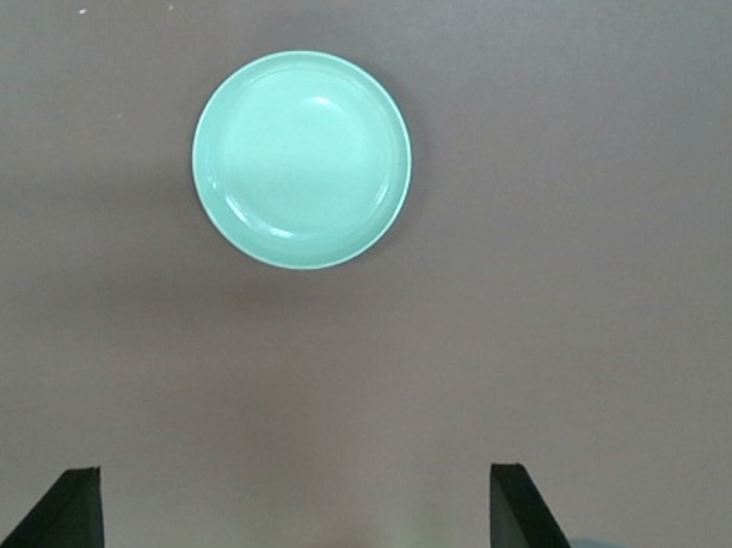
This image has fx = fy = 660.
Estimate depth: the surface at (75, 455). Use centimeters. It's roughly 70.7 centimeters from the lens.
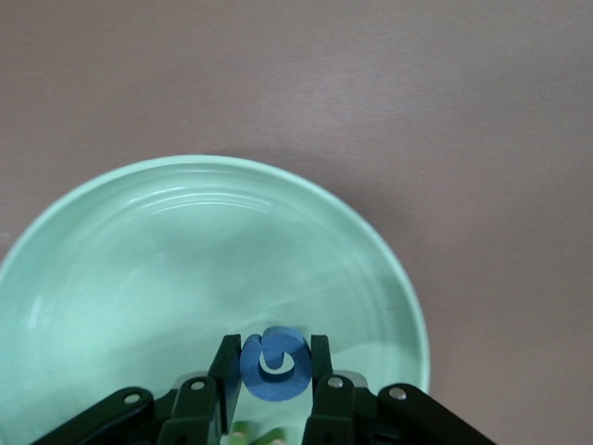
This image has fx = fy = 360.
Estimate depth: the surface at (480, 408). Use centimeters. It's roughly 19.2 centimeters from the lens.
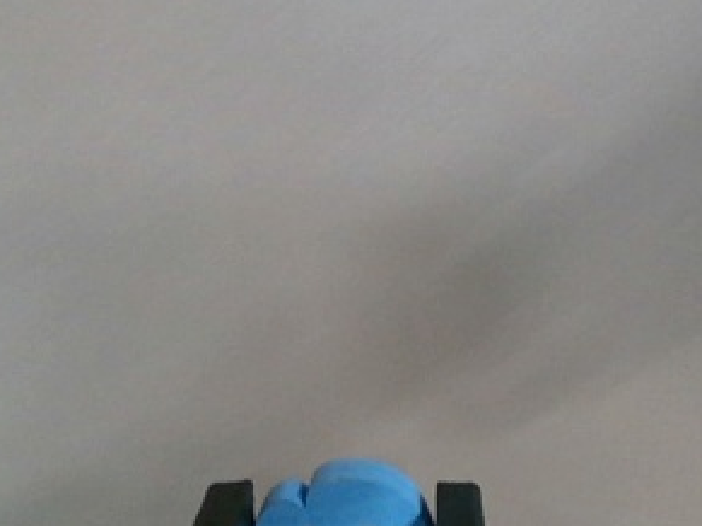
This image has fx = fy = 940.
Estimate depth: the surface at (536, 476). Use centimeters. It's roughly 21.6 centimeters from the lens.
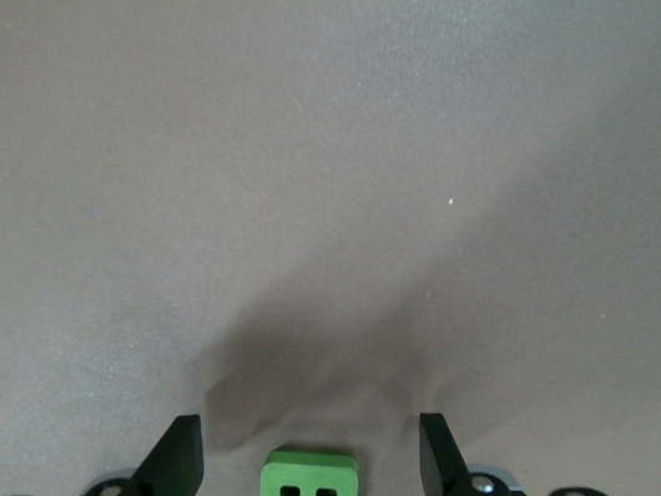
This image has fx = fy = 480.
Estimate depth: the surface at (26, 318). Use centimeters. It's roughly 16.2 centimeters from the lens.
